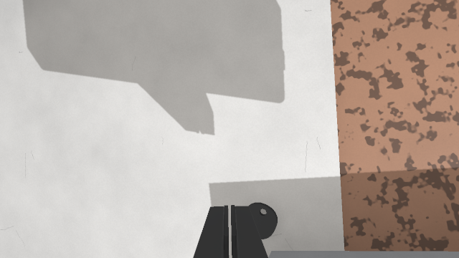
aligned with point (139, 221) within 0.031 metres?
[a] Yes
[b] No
b

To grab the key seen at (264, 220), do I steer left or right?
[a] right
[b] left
a

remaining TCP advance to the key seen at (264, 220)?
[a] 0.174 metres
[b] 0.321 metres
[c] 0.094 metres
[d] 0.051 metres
d

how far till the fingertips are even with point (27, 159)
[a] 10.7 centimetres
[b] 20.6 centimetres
a

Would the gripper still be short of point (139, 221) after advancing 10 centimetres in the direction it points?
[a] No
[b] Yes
a

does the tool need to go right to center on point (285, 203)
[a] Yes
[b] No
a

